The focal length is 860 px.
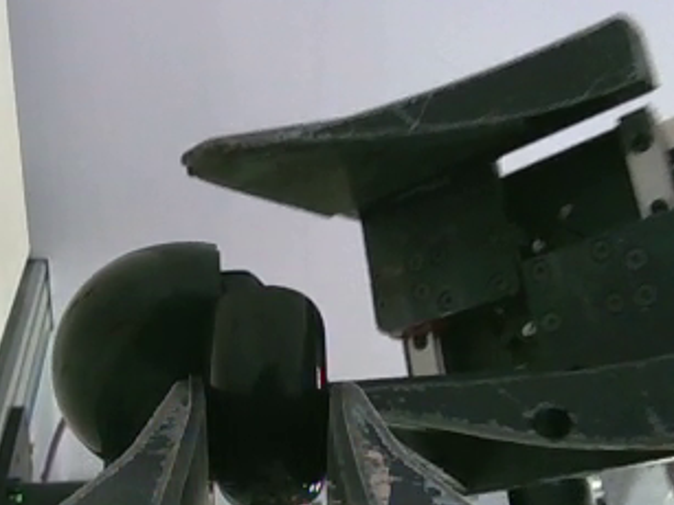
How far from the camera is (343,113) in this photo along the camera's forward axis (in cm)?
79.3

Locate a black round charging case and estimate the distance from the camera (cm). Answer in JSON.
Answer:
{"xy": [268, 394], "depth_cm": 13.1}

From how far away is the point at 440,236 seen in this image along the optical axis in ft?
0.851

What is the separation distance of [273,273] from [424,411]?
665mm

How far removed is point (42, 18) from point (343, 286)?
1.255ft

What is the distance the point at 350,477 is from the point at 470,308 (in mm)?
158

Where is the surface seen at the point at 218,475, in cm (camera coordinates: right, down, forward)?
(-1.4, 2.6, 9.8)

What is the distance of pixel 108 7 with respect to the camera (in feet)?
2.340

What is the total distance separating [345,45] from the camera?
0.764 metres

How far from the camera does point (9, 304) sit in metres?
0.644

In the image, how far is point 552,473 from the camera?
22.0 cm

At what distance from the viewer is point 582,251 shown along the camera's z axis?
23.2 cm

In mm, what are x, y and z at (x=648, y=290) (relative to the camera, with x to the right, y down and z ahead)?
(79, 10, 221)

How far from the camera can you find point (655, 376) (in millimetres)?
200

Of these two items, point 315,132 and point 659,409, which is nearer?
point 659,409

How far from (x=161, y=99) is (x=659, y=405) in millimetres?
629

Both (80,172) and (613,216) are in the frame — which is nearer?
(613,216)

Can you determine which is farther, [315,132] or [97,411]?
[315,132]
